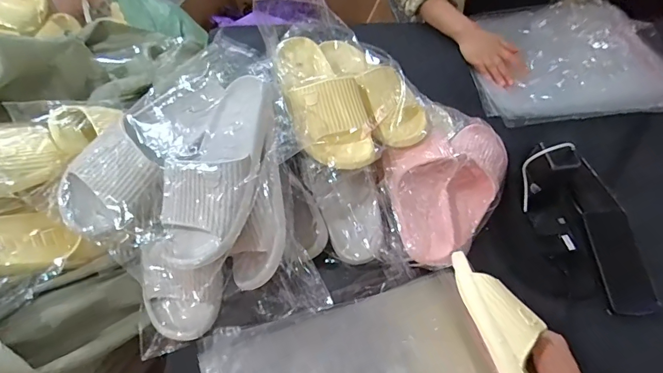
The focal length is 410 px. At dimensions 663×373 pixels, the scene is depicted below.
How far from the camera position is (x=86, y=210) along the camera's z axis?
0.546 meters

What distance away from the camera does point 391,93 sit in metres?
0.661

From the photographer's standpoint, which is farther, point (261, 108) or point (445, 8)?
point (445, 8)

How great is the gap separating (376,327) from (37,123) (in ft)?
1.873

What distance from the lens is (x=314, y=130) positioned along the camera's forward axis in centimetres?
60.0

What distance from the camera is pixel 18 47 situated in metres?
0.650

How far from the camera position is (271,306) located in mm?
580

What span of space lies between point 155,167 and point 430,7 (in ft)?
2.574

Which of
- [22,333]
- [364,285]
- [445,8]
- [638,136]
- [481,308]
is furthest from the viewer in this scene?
[445,8]

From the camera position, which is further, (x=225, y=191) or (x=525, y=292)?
(x=525, y=292)

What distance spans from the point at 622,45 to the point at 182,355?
1.037 metres

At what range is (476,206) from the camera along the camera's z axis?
2.213ft

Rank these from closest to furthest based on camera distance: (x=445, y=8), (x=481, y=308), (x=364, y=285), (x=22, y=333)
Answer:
(x=481, y=308) → (x=22, y=333) → (x=364, y=285) → (x=445, y=8)

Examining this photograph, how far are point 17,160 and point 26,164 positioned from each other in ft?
0.038

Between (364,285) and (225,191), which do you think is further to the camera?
(364,285)

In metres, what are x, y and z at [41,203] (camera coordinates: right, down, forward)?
(-0.388, 0.023, 0.551)

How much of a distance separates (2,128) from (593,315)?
3.000 feet

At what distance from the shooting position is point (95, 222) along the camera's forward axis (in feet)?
1.788

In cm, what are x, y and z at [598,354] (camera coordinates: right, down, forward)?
(39.9, 25.1, 61.5)

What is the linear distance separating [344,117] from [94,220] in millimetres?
370

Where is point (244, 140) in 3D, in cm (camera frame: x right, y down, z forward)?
(-11.5, -6.1, 54.1)

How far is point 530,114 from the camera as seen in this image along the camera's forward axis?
83.9 centimetres

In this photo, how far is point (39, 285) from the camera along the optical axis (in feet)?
1.752
